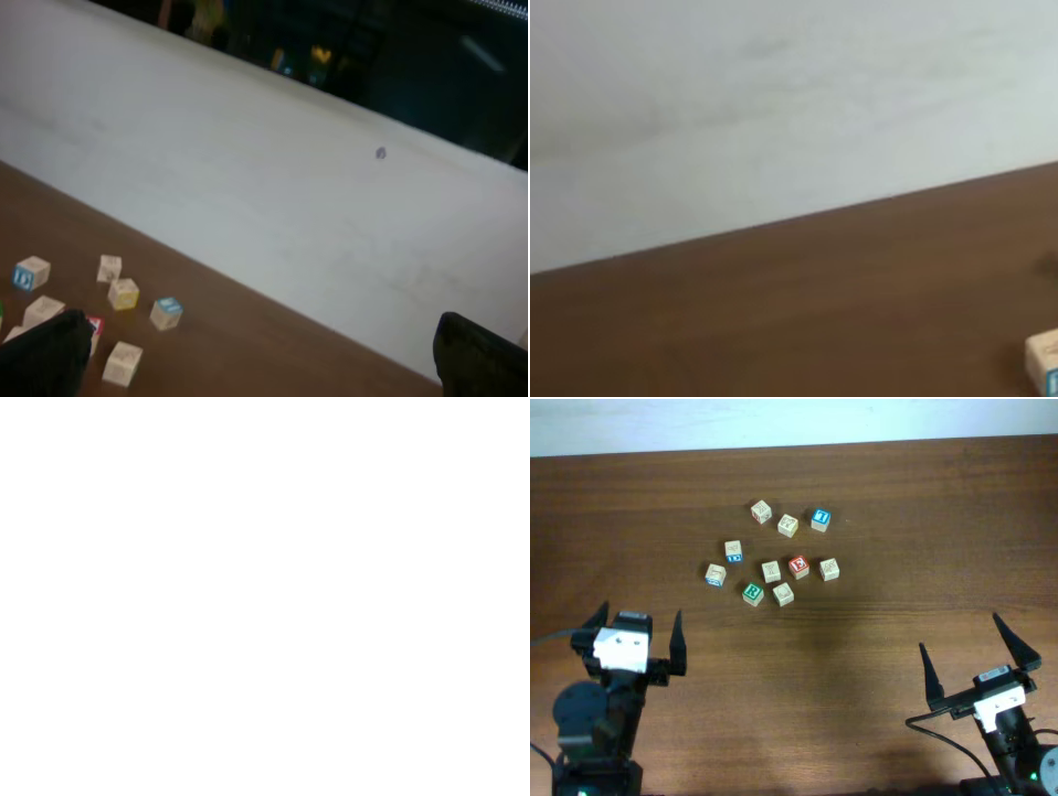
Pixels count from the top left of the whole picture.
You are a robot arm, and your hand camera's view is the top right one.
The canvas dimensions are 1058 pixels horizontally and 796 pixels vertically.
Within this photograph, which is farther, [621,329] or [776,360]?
[621,329]

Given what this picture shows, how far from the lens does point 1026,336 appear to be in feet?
1.39

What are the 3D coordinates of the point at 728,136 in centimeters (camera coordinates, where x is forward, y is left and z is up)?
(59.3, 5.7, 5.5)

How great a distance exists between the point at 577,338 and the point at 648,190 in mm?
147

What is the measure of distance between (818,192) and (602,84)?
0.697 feet

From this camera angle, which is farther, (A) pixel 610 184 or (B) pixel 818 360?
(A) pixel 610 184

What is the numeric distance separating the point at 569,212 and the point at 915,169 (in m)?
0.33

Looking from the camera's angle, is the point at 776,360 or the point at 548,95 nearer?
the point at 776,360

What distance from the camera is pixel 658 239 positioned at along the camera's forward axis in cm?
65.1

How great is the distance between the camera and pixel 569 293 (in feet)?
2.05

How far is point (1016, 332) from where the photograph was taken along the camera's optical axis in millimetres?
430

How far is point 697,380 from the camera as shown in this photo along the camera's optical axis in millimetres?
478

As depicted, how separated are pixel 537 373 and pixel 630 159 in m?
0.20

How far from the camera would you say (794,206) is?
0.63 meters

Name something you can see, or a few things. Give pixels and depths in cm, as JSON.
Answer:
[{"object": "white wall", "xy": [851, 45], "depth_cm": 54.8}]

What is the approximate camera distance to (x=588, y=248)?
65.6cm

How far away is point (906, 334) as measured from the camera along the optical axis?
0.46m

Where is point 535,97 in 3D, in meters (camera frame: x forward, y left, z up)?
(0.577, 0.215, 0.084)
